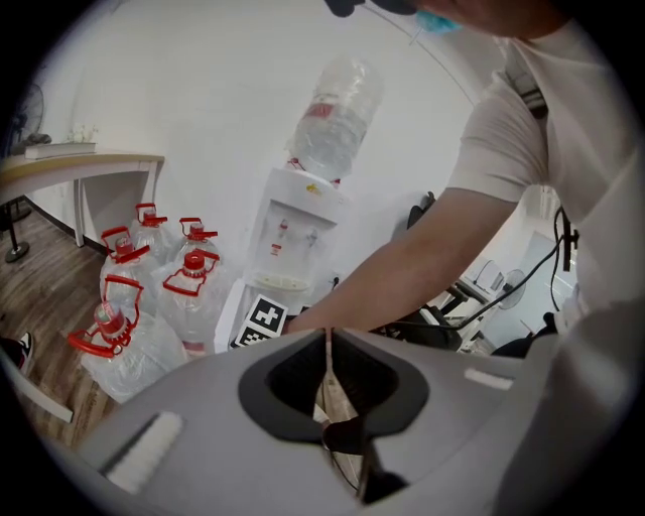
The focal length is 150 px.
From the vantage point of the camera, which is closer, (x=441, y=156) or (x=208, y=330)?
(x=208, y=330)

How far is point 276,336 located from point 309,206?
1.286 feet

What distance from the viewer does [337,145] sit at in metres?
0.457

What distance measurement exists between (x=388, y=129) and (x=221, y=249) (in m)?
1.119

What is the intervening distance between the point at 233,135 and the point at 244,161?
141 millimetres

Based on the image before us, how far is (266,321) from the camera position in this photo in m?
0.241

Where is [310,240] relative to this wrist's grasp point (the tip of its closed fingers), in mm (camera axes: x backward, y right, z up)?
(-454, -57, 117)

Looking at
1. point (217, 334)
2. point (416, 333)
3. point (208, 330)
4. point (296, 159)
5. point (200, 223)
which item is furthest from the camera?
point (416, 333)

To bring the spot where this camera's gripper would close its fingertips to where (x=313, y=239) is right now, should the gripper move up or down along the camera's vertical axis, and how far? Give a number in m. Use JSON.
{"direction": "up", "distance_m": 0.121}

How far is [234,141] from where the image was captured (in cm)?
53.6

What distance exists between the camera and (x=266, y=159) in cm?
60.4

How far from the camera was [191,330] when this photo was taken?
0.356 meters

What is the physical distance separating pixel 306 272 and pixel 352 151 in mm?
504

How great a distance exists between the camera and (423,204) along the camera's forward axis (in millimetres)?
897

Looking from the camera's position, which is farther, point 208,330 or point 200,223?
point 200,223

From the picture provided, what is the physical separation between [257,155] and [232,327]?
70.4 centimetres

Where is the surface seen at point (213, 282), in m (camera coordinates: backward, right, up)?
(-0.438, -0.369, -0.085)

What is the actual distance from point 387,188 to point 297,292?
749 millimetres

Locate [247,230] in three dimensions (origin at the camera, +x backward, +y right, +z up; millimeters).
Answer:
(-722, -390, 138)

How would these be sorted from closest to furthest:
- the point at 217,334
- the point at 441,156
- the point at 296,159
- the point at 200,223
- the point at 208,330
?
the point at 217,334 → the point at 208,330 → the point at 296,159 → the point at 200,223 → the point at 441,156

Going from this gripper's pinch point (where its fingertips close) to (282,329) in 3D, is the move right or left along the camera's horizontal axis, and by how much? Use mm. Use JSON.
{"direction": "left", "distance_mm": 83}

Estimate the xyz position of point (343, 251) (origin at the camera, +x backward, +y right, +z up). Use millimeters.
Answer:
(-925, 117, 36)

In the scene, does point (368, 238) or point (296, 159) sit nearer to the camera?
point (296, 159)

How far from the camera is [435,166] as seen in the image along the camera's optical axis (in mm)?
792

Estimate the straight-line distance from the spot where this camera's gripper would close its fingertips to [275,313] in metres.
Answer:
0.187

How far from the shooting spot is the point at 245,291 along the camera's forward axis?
1.850ft

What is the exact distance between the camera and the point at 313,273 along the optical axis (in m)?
0.615
